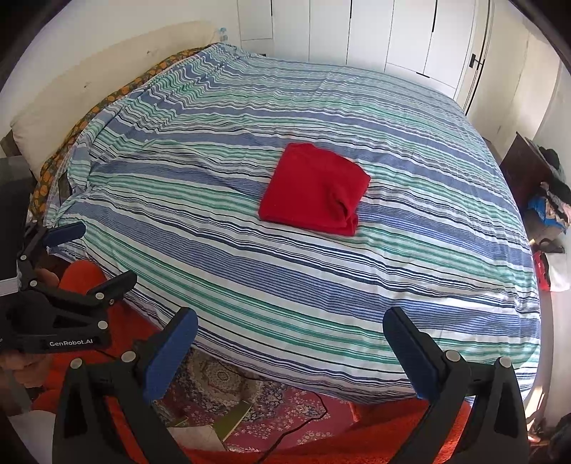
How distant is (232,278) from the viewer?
353 mm

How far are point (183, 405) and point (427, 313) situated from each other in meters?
0.84

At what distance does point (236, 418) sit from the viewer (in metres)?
0.45

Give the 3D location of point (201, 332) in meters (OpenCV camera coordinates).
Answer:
(-0.138, 0.142, 0.313)

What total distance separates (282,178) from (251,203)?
82 millimetres

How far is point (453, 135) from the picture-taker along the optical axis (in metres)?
0.64

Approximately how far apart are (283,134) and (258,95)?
398 mm

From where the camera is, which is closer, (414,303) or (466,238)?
(414,303)

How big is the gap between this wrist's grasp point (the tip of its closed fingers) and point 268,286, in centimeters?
22.0

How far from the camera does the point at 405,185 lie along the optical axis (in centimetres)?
46.3

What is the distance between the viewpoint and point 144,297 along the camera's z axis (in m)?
0.34

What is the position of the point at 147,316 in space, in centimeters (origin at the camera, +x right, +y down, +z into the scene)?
(-27.7, 14.2, 35.3)

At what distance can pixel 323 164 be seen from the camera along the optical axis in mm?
465

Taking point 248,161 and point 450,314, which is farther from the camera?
point 248,161

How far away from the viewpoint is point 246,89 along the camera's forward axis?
2.773 ft

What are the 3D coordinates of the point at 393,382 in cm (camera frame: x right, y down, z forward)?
(15.4, 20.2, 24.7)

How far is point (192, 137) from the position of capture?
2.027 ft

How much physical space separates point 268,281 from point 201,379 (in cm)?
59.9

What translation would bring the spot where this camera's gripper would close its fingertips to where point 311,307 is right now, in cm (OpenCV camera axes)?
(3.5, 6.0, 19.4)

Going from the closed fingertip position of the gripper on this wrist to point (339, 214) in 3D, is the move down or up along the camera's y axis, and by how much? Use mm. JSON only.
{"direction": "up", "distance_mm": 89}

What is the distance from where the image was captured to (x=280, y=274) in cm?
35.5

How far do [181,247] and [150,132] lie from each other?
0.60 m

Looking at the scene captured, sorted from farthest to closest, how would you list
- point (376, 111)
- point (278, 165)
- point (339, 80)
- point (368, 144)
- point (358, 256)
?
1. point (339, 80)
2. point (376, 111)
3. point (368, 144)
4. point (278, 165)
5. point (358, 256)

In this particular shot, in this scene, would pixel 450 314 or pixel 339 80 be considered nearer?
pixel 450 314

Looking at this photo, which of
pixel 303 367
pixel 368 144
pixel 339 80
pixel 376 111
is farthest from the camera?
pixel 339 80

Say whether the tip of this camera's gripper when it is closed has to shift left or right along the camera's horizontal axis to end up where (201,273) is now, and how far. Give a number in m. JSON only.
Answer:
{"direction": "left", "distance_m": 0.152}

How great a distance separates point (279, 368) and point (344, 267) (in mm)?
192
